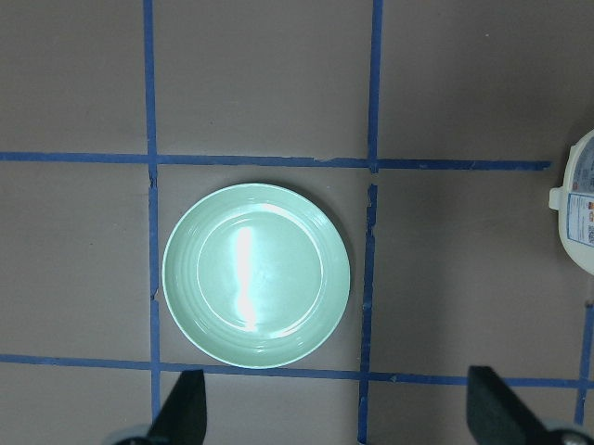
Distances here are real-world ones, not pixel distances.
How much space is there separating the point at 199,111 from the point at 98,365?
32.4cm

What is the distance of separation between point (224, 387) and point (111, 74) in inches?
14.92

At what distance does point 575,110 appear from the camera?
0.450m

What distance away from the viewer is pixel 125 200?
48.9cm

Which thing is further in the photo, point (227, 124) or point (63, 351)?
point (63, 351)

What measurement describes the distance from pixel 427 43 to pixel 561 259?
275mm

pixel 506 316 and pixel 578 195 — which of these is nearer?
pixel 578 195

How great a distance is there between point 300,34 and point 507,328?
0.395 metres

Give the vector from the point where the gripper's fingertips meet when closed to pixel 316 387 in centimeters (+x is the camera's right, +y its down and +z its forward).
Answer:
(0.7, 13.3, 34.3)

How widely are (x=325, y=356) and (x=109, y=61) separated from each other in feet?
1.340

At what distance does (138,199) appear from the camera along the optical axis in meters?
0.488

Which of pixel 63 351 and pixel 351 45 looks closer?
pixel 351 45

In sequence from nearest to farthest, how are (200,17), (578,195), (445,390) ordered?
(578,195) < (200,17) < (445,390)

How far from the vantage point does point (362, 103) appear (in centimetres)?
46.1

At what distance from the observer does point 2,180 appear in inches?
19.43

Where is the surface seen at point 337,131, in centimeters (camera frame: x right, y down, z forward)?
(4.1, -10.1, 46.6)

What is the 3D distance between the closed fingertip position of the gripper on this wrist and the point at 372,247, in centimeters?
32.8

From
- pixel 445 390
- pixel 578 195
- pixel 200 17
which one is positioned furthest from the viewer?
pixel 445 390

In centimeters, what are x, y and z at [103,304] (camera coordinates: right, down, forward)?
(-23.0, 9.4, 50.6)

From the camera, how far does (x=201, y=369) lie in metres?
0.508

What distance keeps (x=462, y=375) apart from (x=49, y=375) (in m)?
0.491

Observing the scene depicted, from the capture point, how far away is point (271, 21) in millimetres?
456

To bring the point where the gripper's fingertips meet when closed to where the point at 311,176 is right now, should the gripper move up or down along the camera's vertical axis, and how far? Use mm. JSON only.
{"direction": "up", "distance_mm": 110}

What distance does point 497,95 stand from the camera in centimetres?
45.2

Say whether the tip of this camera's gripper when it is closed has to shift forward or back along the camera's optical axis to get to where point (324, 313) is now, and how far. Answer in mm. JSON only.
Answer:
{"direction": "forward", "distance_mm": 323}

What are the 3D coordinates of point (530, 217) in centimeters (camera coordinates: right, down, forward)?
(25.0, -0.7, 46.6)

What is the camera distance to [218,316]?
49.6 centimetres
